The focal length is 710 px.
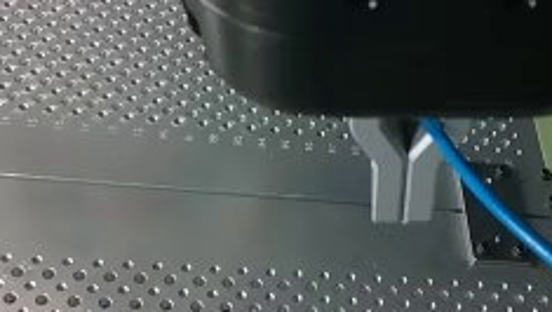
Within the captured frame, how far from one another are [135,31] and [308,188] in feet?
0.748

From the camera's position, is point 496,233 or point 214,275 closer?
point 214,275

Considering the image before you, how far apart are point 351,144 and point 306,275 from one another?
5.42 inches

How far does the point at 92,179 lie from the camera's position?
0.560 m

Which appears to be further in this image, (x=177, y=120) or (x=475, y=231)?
(x=177, y=120)

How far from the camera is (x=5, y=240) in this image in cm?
52.0

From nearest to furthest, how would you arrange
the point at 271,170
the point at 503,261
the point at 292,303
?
1. the point at 292,303
2. the point at 503,261
3. the point at 271,170

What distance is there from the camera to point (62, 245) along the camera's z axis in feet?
1.709

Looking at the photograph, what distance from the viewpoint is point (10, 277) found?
19.73 inches

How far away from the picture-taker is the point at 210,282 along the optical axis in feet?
1.681

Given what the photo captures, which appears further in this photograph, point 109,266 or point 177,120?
point 177,120

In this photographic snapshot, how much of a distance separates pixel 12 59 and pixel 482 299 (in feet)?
1.421

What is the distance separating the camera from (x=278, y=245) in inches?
21.19

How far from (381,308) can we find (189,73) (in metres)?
0.273

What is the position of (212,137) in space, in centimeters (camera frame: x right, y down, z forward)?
(-5.2, -1.5, 59.9)

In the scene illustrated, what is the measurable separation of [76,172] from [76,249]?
0.069m

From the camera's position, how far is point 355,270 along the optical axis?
531 millimetres

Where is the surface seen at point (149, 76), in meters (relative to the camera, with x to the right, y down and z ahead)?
(-0.109, -0.069, 0.636)

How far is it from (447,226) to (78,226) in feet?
0.923

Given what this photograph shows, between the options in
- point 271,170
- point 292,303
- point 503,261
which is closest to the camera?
point 292,303

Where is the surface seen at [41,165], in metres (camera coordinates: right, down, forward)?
(-0.176, 0.007, 0.564)

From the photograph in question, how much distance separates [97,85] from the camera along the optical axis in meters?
0.623

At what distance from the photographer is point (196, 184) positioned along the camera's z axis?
22.30 inches
